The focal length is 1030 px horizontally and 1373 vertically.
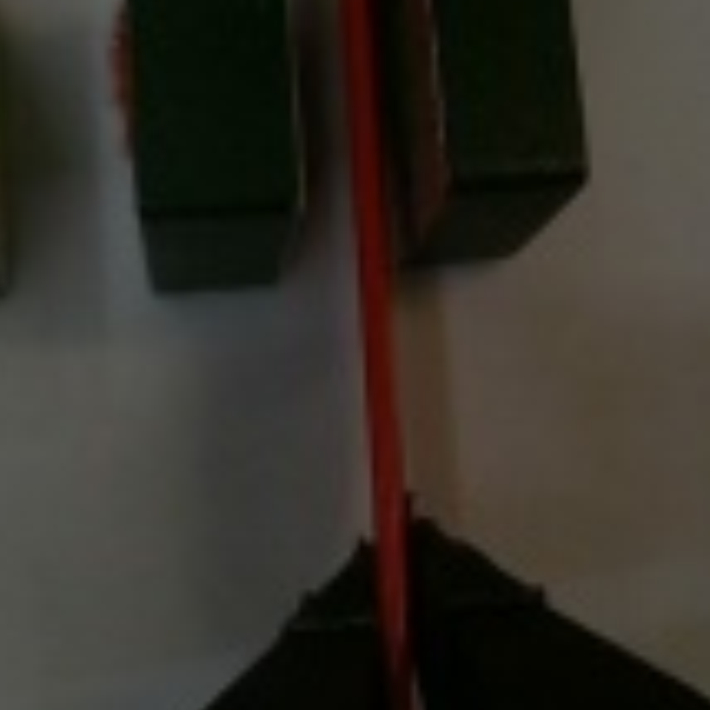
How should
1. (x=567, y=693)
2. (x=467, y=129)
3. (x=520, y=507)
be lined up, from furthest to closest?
(x=520, y=507), (x=467, y=129), (x=567, y=693)

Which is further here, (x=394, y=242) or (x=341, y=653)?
(x=394, y=242)

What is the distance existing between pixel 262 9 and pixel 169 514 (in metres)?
0.057

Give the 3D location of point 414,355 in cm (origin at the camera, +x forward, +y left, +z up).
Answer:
(15.7, -0.9, 0.0)

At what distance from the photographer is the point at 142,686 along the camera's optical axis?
0.147 m

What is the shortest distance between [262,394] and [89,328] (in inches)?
1.04

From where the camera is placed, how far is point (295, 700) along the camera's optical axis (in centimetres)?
9.5

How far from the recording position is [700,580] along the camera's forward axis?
15.7 cm

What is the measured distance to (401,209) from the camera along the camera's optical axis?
0.152 meters

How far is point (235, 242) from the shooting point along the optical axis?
13.3 centimetres

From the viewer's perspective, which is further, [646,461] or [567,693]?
[646,461]

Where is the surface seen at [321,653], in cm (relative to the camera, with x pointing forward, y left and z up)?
(10.4, 0.3, -2.3)

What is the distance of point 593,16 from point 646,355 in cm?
4.3

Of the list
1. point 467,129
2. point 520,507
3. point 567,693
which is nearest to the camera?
point 567,693

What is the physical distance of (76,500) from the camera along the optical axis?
14.9 cm

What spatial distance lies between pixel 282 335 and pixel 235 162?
0.120 feet

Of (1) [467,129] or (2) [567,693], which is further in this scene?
(1) [467,129]

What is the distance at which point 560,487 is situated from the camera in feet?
0.513

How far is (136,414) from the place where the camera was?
0.498 ft

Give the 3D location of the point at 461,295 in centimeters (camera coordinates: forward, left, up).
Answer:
(15.9, -1.6, 0.7)

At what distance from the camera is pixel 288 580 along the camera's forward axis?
0.151 meters

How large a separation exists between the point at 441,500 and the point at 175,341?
44 millimetres
